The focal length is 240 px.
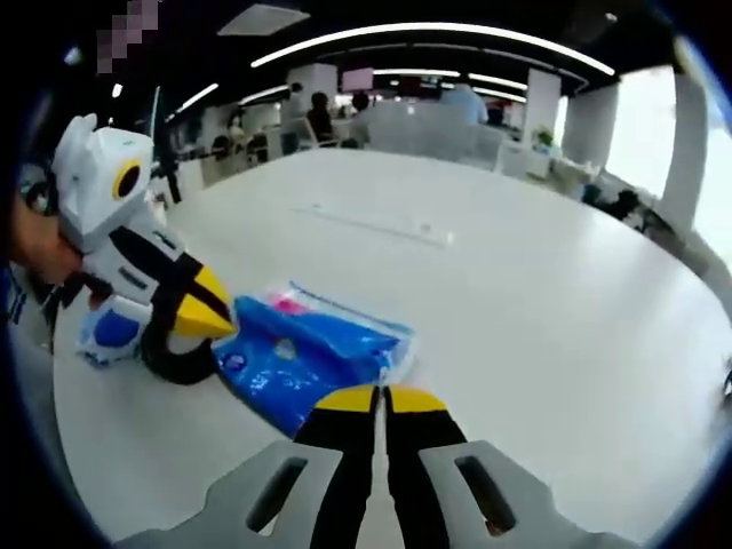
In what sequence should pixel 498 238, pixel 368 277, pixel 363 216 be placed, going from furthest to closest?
1. pixel 363 216
2. pixel 498 238
3. pixel 368 277

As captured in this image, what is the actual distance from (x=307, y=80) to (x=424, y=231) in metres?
5.759

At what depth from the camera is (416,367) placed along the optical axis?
0.575ft

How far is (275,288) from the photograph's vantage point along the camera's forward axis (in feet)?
0.795

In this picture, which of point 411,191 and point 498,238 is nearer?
point 498,238

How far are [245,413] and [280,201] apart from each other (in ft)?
1.329

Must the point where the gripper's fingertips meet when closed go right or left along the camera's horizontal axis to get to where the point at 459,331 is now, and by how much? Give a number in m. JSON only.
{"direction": "right", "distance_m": 0.061}

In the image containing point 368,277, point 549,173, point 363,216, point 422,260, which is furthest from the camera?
point 549,173

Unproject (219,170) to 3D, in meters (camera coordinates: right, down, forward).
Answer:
(-3.256, -2.222, 3.871)

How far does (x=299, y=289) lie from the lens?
24.2 centimetres

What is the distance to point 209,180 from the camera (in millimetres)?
3672

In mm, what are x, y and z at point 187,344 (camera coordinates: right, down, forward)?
(-185, 64, 176)

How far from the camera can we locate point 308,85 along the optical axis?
390.3 centimetres

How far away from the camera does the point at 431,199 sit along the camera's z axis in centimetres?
44.4

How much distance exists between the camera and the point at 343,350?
0.151 m

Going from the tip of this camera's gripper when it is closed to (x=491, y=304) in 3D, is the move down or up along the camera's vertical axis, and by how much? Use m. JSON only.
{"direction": "up", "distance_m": 0.029}

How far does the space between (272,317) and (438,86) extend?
3.408m

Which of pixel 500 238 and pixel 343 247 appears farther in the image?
pixel 500 238

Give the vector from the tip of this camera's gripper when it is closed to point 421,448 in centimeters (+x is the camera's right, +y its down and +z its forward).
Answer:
(0.2, -0.3, -6.8)

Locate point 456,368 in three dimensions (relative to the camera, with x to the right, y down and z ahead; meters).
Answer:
(0.062, 0.070, 0.173)

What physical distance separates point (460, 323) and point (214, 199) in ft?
2.028

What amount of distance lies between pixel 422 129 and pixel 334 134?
1947mm

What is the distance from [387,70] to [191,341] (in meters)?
5.622

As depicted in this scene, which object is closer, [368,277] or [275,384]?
[275,384]

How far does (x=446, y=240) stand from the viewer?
0.321m

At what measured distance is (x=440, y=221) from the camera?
369mm

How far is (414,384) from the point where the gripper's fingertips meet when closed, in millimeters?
45
